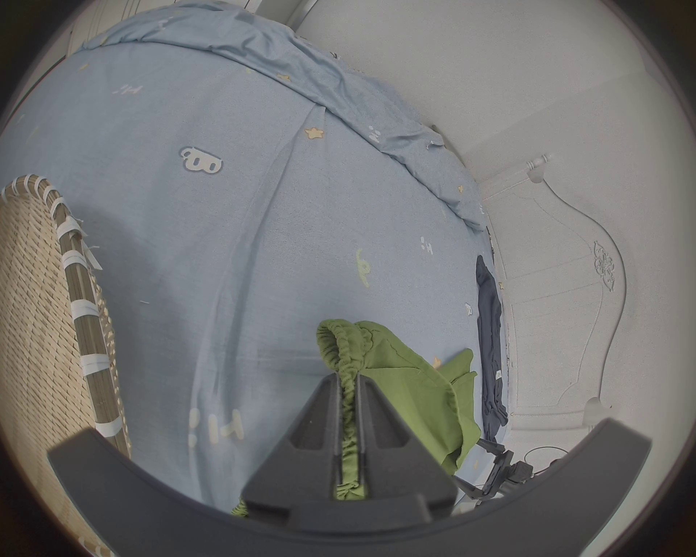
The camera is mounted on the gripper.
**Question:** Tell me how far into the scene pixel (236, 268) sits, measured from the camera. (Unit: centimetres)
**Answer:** That's 15.2 cm.

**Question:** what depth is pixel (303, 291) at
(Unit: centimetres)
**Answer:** Approximately 18.7 cm.

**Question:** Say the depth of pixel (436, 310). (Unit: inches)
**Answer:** 13.3 in, roughly.

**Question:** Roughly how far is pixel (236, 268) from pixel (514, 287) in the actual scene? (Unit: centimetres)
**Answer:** Best guess: 111.5 cm.

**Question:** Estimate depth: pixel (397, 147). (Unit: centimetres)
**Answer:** Approximately 39.5 cm.

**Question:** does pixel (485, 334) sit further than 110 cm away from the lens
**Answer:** No.

